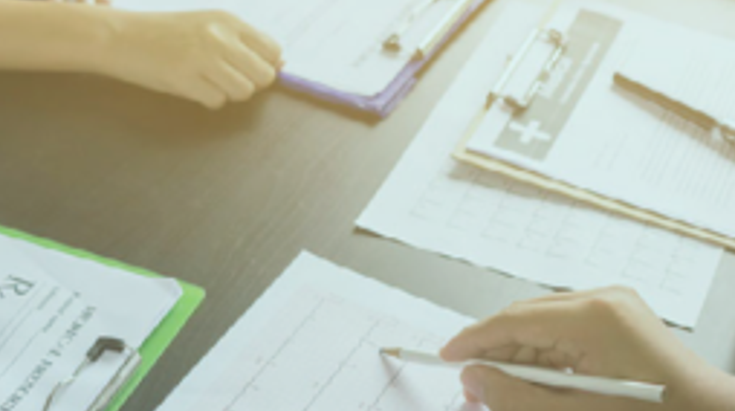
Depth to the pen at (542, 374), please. 69.3 centimeters
